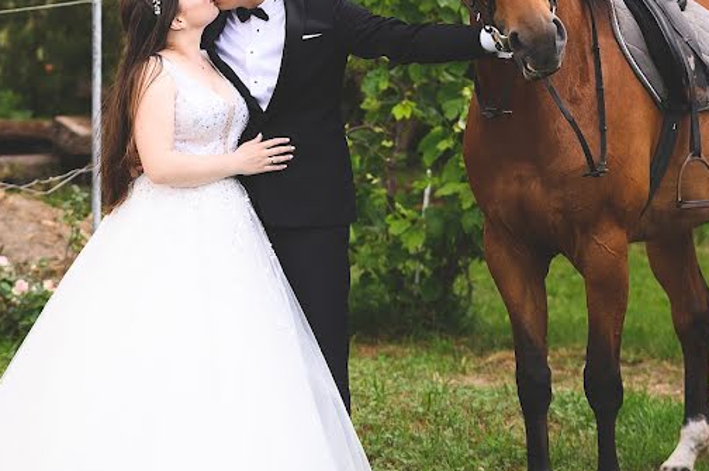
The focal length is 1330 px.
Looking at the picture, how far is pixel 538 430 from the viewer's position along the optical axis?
4.43m

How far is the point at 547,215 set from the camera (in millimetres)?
4160

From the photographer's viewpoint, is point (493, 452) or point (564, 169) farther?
point (493, 452)

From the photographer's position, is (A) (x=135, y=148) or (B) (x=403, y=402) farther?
(B) (x=403, y=402)

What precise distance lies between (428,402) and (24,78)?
1062 centimetres

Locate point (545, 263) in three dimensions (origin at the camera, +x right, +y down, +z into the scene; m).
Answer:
(0.64, 0.09, 4.48)

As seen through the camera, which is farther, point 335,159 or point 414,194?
point 414,194

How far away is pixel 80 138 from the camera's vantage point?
12.6 m

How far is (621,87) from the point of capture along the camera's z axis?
423 cm

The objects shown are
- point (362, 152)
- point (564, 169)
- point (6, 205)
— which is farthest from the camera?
point (6, 205)

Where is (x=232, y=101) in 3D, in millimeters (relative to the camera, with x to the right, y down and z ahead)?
(-375, -412, 4095)

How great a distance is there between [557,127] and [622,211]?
371 millimetres

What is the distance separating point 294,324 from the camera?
13.4 ft

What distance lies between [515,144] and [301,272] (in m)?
0.79

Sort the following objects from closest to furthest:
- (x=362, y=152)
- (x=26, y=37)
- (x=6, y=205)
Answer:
1. (x=362, y=152)
2. (x=6, y=205)
3. (x=26, y=37)

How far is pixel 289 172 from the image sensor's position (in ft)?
13.7

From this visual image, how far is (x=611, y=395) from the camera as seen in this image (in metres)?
4.38

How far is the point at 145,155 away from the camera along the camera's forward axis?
13.3ft

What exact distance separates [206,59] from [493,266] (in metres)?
1.16

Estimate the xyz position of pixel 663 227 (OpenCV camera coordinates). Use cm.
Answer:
(110, -3, 474)

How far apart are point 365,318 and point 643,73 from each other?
13.1 feet

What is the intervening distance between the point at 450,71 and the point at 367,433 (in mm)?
2102

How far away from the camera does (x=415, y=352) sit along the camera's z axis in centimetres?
761
